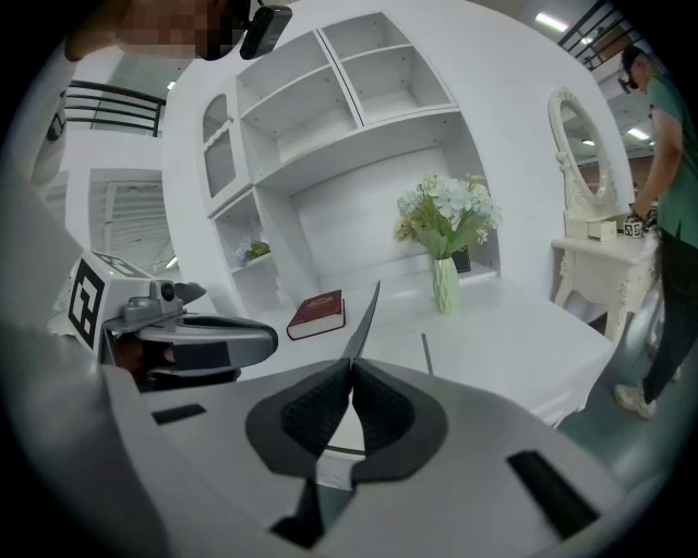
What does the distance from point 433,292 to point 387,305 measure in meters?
0.143

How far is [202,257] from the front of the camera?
1.001 m

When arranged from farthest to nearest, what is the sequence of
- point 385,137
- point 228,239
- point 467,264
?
1. point 228,239
2. point 467,264
3. point 385,137

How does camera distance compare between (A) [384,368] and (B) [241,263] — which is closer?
(A) [384,368]

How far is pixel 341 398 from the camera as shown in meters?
0.090

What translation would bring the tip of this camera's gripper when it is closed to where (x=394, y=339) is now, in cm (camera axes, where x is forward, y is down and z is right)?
(21.2, 7.1, 9.0)

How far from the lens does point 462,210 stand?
0.213 m

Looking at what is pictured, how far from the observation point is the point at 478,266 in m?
0.505

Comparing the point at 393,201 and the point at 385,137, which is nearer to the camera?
the point at 385,137

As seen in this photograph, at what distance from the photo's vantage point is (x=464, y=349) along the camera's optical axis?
230mm

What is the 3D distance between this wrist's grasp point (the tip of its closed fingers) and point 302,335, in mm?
360

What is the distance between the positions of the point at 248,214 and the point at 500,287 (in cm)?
101.1

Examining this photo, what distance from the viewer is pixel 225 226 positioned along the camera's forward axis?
24.01 inches

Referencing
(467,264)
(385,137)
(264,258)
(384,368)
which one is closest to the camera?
(384,368)

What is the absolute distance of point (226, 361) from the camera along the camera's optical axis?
0.309ft

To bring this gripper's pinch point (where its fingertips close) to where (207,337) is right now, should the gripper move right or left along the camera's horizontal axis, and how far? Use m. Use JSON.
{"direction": "left", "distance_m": 0.094}

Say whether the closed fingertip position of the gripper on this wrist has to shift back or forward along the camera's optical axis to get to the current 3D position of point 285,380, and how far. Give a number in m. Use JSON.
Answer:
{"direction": "back", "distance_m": 0.037}

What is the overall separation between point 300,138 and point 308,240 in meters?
0.497

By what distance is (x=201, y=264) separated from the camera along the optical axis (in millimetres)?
1024

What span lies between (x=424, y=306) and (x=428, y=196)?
0.275m

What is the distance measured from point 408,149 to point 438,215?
506 millimetres

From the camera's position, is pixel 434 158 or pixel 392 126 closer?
pixel 392 126

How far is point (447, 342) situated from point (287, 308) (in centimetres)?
65.7

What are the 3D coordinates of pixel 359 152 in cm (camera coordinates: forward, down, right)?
(48.9, -44.1, 2.1)

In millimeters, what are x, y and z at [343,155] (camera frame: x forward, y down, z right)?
(486, -423, -35)

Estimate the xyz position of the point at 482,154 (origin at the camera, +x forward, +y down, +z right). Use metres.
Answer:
(0.320, -0.346, 0.359)

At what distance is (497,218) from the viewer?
0.226 m
